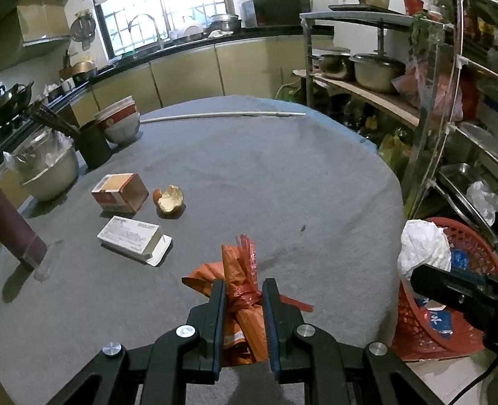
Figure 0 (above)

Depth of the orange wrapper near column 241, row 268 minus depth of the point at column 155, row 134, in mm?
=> -443
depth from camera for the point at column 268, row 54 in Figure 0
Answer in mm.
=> 1396
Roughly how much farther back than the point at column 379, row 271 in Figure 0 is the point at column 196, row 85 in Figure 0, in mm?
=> 1203
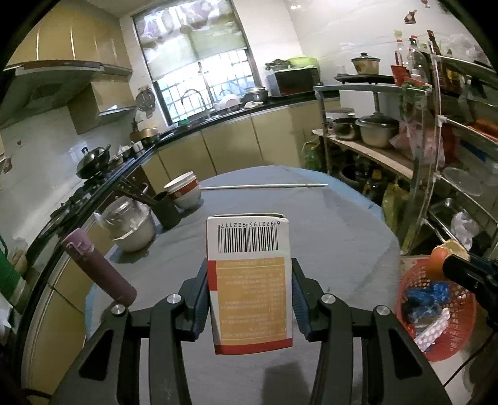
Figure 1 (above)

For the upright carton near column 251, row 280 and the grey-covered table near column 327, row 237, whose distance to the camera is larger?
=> grey-covered table
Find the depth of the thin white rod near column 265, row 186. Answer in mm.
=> 630
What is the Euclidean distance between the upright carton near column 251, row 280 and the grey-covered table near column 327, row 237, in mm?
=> 336
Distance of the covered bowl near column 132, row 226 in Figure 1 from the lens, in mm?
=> 493
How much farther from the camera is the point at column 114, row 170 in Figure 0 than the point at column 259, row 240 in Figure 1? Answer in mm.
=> 364
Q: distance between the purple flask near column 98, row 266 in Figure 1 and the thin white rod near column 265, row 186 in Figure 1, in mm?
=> 538
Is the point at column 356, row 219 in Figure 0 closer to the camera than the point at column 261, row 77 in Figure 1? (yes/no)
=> yes
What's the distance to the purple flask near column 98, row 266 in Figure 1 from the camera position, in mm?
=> 307
